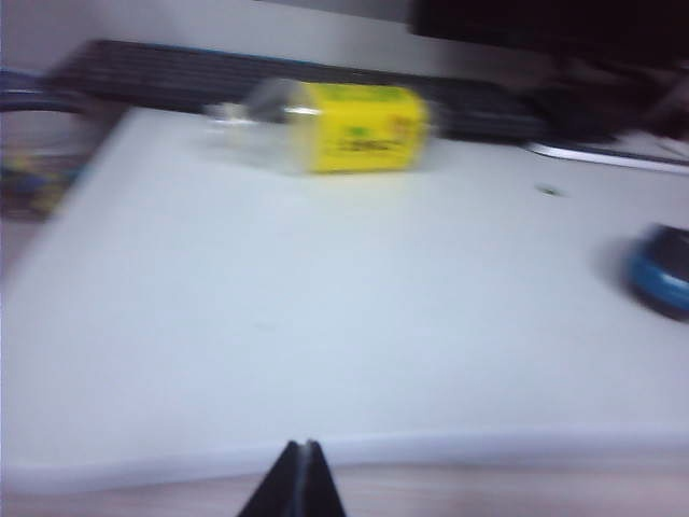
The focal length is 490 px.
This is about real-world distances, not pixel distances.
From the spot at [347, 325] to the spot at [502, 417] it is 8.4 cm.
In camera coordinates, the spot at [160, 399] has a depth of 19.9 cm.
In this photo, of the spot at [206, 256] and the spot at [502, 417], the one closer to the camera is the spot at [502, 417].
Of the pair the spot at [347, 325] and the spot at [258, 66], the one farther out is the spot at [258, 66].
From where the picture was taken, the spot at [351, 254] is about 29.8 cm away.
